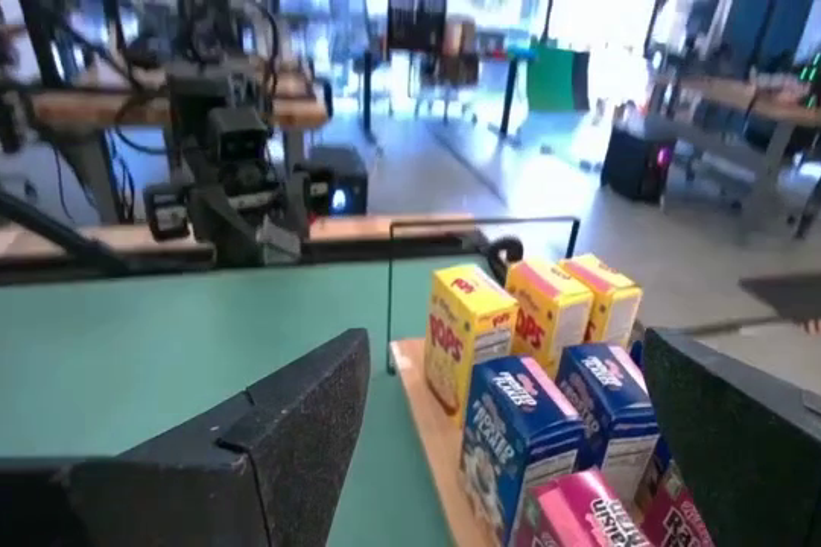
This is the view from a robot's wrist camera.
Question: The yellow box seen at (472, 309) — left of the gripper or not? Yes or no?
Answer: Yes

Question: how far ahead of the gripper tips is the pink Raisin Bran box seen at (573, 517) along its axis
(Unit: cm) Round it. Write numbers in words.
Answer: Nine centimetres

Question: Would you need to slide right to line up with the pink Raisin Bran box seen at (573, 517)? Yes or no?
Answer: Yes

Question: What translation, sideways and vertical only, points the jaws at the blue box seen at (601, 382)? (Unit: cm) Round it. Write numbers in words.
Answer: Right: eight centimetres, down: thirteen centimetres

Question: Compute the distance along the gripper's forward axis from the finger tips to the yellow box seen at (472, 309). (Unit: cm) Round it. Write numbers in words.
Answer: Twenty-seven centimetres

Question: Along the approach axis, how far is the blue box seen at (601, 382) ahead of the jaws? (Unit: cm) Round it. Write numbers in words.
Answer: Twenty centimetres

